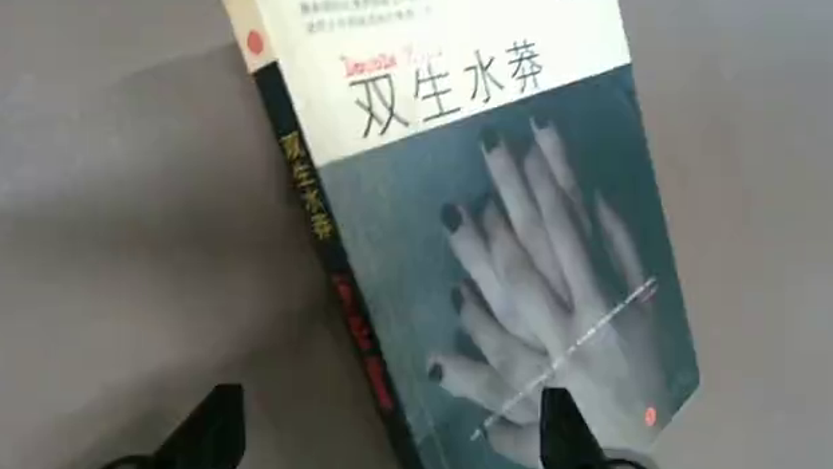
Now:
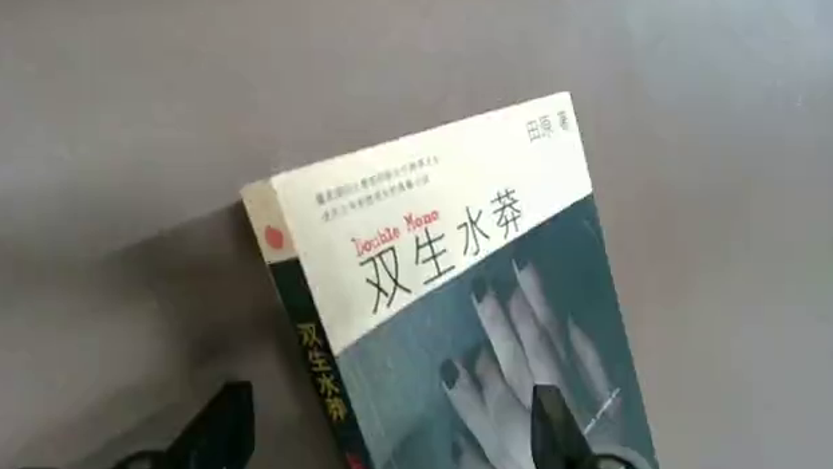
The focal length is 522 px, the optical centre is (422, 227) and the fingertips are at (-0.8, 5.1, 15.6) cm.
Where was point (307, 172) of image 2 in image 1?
out of view
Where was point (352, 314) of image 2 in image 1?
[339, 133]
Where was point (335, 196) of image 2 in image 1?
[322, 9]
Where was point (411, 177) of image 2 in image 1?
[412, 7]
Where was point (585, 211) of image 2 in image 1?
[621, 81]
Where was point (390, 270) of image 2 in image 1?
[385, 97]
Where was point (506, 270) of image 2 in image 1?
[522, 125]
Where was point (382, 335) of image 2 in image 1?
[373, 162]
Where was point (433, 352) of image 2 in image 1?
[433, 192]
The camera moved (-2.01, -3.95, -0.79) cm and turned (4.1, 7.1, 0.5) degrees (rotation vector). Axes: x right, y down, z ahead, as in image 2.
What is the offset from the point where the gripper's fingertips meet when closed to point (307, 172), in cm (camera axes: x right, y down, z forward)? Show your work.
Same point in image 1: out of view, so can't triangulate
Depth ≈ 13.9 cm
Right of the camera = (x - centre x) · depth / focal length = (307 - 422) · 13.9 / 522 = -3.1 cm
Down from the camera = (y - centre y) · depth / focal length = (172 - 227) · 13.9 / 522 = -1.5 cm
From the fingertips = (right, down, depth) - fingertips = (-3.1, -1.5, 13.9) - (-0.8, 5.1, 15.6) = (-2.3, -6.6, -1.7) cm
Between the fingers? no
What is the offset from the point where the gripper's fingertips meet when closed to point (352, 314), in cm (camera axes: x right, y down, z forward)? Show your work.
Same point in image 1: (339, 133)
Lens distortion: small
Corrected for the turn = (339, 133) rotated by (-4.1, -7.1, -0.5) degrees = (272, 170)
Disparity in y = 170 - 314 = -144 px
Pixels from centre = 170 - 227 = -57 px
Depth = (focal length · move down - pixels from centre · move ahead) / disparity = (522 · (-3.95) - (-57) · (-0.79)) / (-144) = (-2061.9 - 45.03) / (-144) = -2106.93 / (-144) = 14.6 cm
Right of the camera = (x - centre x) · depth / focal length = (352 - 422) · 14.6 / 522 = -2.0 cm
Down from the camera = (y - centre y) · depth / focal length = (314 - 227) · 14.6 / 522 = 2.4 cm
From the fingertips = (right, down, depth) - fingertips = (-2.0, 2.4, 14.6) - (-0.8, 5.1, 15.6) = (-1.2, -2.7, -1.0) cm
Between the fingers? no
